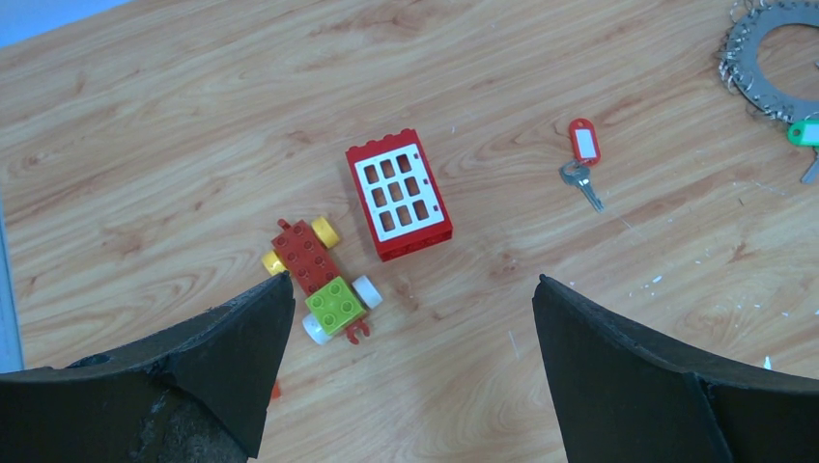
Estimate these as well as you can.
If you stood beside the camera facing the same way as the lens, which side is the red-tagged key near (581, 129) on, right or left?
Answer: right
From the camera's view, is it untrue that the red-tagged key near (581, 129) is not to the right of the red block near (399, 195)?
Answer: yes
